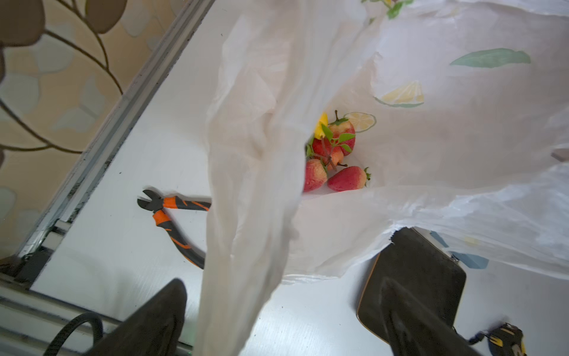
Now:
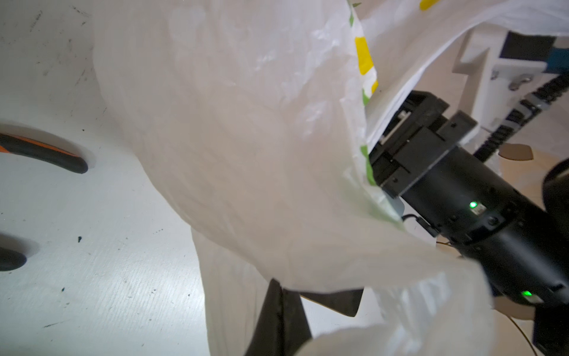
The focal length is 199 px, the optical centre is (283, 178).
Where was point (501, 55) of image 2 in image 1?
moved
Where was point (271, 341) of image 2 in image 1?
on the gripper
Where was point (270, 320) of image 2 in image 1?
on the gripper
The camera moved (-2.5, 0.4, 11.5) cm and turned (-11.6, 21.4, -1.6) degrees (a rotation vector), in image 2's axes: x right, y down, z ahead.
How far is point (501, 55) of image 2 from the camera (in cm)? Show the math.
Match in image 1: it moved, so can't triangulate
Depth by eye ≈ 11.6 cm
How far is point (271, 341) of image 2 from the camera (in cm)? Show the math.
Match in image 1: it moves with the camera, so can't triangulate
Depth by eye ≈ 6.1 cm
